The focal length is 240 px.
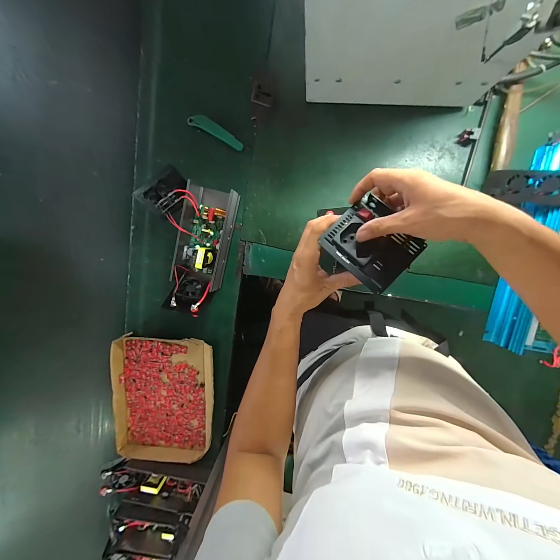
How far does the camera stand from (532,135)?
51.5cm

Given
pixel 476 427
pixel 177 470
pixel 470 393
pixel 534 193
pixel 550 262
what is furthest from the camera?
pixel 177 470

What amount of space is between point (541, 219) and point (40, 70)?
1.181m

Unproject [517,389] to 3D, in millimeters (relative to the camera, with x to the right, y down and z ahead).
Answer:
(1247, 573, 1261)

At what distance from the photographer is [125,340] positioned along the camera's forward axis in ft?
2.038

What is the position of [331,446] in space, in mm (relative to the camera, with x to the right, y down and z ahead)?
(61, 195, 281)

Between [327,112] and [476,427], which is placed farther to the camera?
[327,112]

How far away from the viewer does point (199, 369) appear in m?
0.611

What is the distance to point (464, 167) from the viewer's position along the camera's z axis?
49.4 cm

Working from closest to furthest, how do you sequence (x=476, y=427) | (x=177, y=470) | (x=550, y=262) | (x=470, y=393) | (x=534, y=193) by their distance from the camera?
(x=550, y=262) → (x=476, y=427) → (x=470, y=393) → (x=534, y=193) → (x=177, y=470)

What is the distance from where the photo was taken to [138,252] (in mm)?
602

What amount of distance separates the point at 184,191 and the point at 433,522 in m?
0.565

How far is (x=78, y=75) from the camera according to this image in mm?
607

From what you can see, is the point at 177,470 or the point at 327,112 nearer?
the point at 327,112

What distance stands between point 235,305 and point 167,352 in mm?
218

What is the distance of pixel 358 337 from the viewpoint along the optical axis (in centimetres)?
44.5

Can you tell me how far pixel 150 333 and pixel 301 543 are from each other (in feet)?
1.827

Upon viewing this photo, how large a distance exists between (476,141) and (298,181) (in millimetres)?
360

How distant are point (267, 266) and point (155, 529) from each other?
801 millimetres

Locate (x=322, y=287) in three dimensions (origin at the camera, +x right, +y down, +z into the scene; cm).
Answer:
(5.6, 1.0, 31.9)

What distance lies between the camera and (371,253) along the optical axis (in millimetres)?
288

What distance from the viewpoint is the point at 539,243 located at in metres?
0.204
